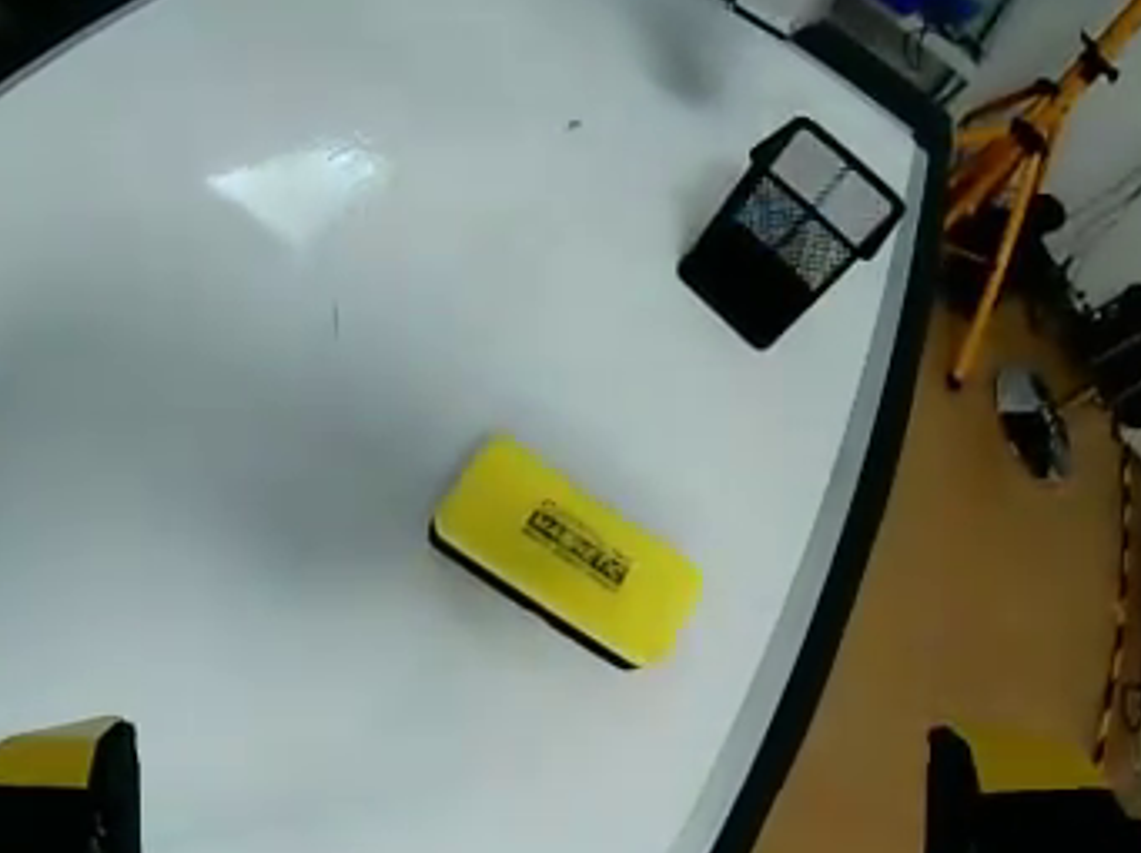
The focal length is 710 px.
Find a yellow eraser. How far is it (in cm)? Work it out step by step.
Position in the image: (520, 523)
Edge pixels: (458, 483), (678, 630)
Apparent size = sqrt((678 - 458)**2 + (630 - 483)**2) = 265 px
Physical size ~ 10.8 cm
Distance from the camera = focal length * physical size / apparent size = 710 * 10.8 / 265 = 28.9 cm
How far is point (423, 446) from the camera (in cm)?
30.9
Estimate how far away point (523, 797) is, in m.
0.26
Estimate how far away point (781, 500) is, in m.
0.35
